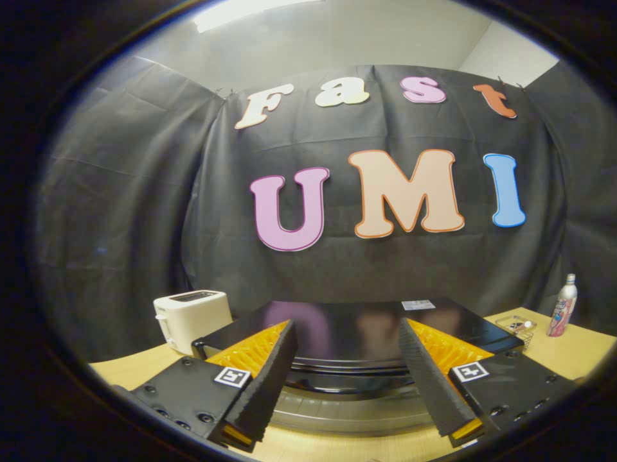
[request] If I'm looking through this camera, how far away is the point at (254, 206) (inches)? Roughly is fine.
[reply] Around 29 in.
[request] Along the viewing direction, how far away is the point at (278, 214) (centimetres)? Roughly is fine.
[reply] I'd say 70 cm.
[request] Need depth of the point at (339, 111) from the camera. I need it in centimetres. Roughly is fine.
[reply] About 70 cm.
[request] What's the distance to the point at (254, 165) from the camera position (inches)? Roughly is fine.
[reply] 30 in or so.
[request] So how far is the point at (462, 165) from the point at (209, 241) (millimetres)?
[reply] The distance is about 966 mm.
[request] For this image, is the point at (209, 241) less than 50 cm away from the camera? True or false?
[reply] false
